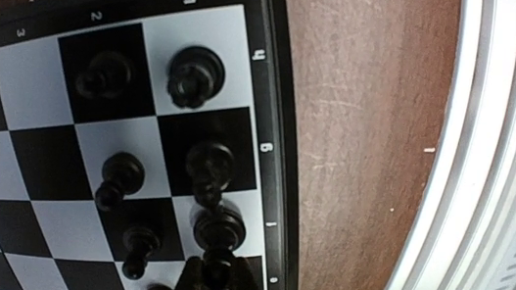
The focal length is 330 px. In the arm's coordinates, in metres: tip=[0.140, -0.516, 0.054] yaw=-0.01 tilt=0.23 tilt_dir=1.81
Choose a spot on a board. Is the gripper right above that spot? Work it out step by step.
Board: pixel (28, 82)
Spot straight below the gripper: (217, 271)
Error right in the picture ~ -0.072 m
Error up in the picture ~ 0.055 m
Picture right, in the arm's axes = (cos(yaw), sin(yaw)) = (cos(-0.01), sin(-0.01)) = (1.000, -0.010)
Picture up, in the arm's axes = (-sin(yaw), cos(yaw)) = (0.010, 1.000)
Move = error right * picture right + error up * picture up = -0.072 * (1.000, -0.010) + 0.055 * (0.010, 1.000) = (-0.071, 0.056) m
Goal = tip + move = (0.140, -0.516) + (-0.071, 0.056) = (0.069, -0.460) m
Length of the move = sqrt((-0.071)**2 + 0.056**2) = 0.090 m
Lined up (within 0.02 m)? 0.090 >= 0.02, so no
